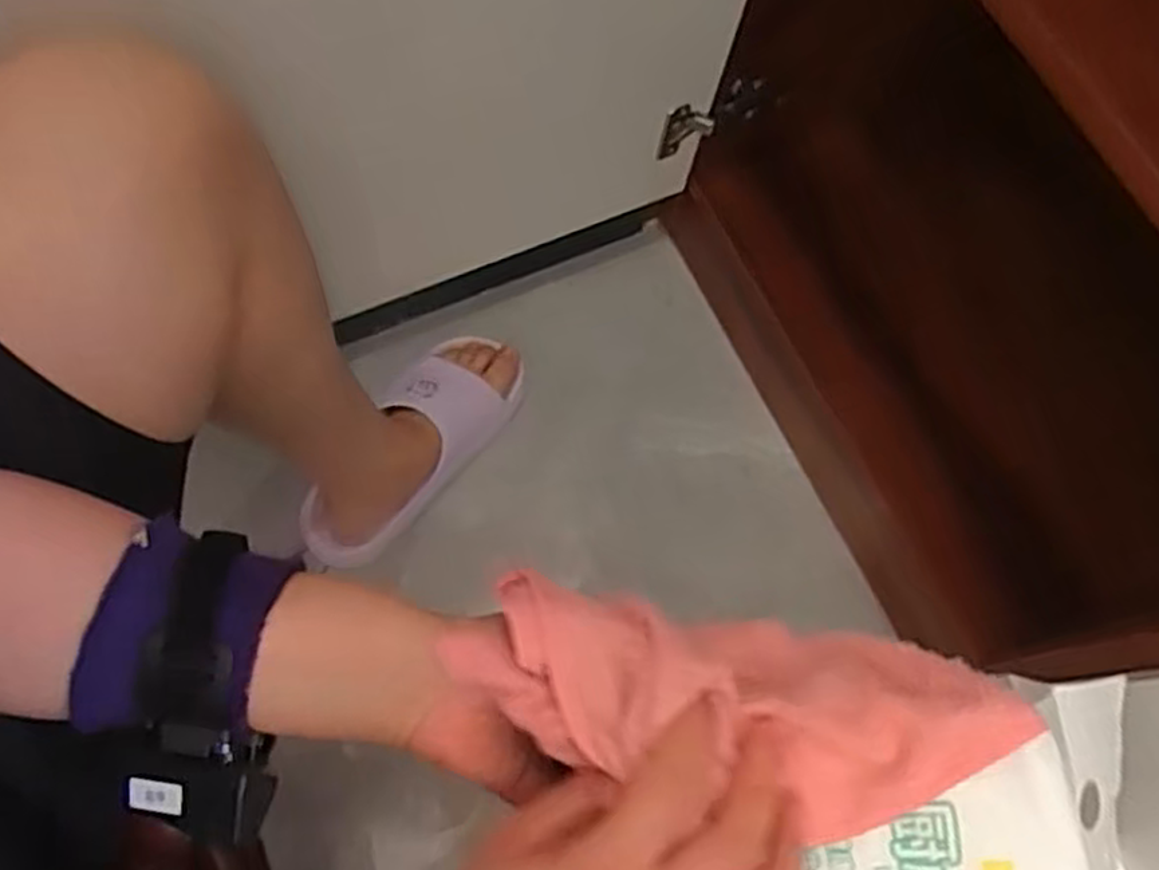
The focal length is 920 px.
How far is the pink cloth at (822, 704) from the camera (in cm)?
35.5
